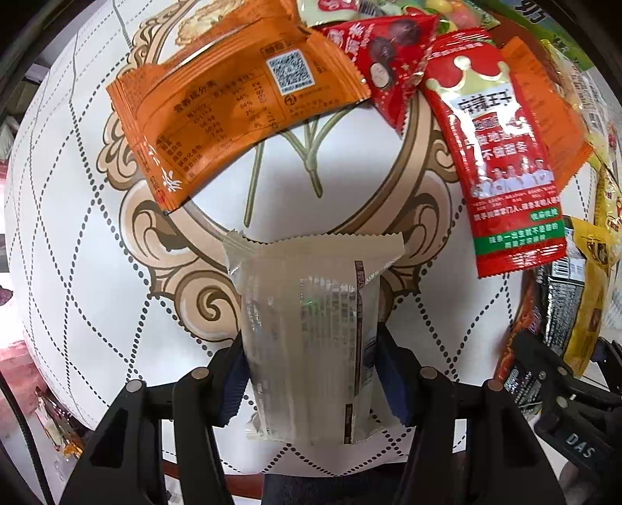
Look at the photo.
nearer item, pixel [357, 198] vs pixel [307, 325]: pixel [307, 325]
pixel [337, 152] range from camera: 0.10 m
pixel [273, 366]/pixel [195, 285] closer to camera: pixel [273, 366]
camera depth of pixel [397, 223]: 0.11 m
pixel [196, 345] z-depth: 0.11 m
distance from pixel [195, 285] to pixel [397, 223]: 0.10 m
